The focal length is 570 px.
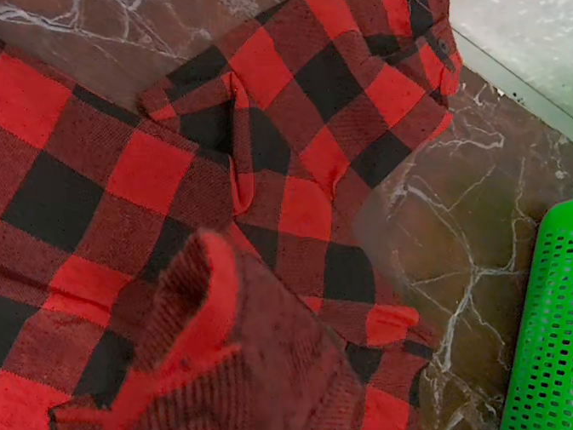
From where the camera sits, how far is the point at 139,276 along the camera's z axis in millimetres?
319

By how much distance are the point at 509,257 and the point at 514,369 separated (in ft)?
0.287

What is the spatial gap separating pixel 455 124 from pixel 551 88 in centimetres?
15.1

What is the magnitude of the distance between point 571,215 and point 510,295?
0.080 m

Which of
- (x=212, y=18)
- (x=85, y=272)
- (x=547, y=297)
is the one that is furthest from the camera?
(x=547, y=297)

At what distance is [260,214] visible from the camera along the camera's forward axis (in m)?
0.360

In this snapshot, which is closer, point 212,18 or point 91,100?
point 91,100

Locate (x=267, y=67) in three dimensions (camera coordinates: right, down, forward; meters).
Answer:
(-0.014, -0.092, 0.377)

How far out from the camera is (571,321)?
1.506 feet

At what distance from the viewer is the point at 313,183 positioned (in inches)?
15.17

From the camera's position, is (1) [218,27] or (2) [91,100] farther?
(1) [218,27]

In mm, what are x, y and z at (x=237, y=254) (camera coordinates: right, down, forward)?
(-8, 6, 97)

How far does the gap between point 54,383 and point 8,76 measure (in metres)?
0.153

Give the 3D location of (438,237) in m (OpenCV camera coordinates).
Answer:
(0.118, 0.016, 0.464)

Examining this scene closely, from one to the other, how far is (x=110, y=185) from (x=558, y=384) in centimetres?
35.9

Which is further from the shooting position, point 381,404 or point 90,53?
point 381,404

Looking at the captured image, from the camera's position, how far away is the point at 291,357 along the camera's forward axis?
0.341 feet

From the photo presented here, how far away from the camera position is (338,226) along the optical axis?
1.294 ft

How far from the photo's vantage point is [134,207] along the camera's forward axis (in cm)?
31.7

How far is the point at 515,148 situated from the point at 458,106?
0.247 feet

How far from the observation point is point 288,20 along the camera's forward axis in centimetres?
38.3

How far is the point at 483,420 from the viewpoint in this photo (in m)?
0.488

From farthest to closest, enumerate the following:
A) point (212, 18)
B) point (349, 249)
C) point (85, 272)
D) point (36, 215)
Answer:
point (349, 249) → point (212, 18) → point (85, 272) → point (36, 215)
